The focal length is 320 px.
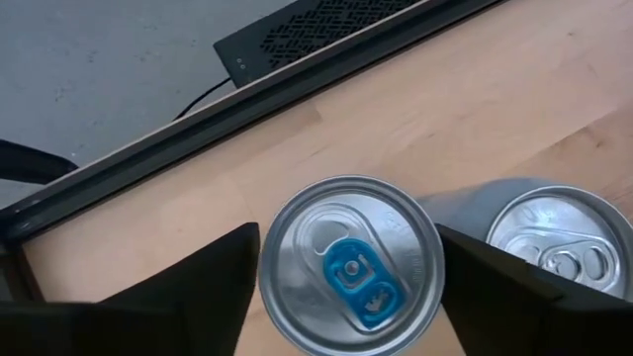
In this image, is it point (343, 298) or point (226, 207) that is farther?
point (226, 207)

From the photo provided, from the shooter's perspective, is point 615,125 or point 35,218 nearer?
point 35,218

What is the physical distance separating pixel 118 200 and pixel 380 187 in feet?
0.682

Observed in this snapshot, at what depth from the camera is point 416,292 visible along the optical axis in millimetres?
87

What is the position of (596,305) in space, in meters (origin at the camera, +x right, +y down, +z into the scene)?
(0.046, 0.021, 0.053)

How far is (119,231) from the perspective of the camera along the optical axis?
8.77 inches

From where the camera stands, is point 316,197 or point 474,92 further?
point 474,92

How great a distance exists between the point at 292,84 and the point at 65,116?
1143 mm

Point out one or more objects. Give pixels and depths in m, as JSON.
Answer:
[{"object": "black rail", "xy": [326, 73], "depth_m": 0.227}]

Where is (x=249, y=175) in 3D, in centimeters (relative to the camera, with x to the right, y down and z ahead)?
(-4.9, -0.4, 22.8)

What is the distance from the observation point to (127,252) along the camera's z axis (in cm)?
22.1

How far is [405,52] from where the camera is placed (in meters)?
0.241

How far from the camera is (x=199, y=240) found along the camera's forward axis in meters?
0.222

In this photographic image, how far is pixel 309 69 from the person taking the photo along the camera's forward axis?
0.225 meters

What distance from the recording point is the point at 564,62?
0.240m

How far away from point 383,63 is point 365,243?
18.7 cm

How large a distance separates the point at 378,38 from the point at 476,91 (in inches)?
3.26

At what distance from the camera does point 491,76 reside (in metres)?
0.239
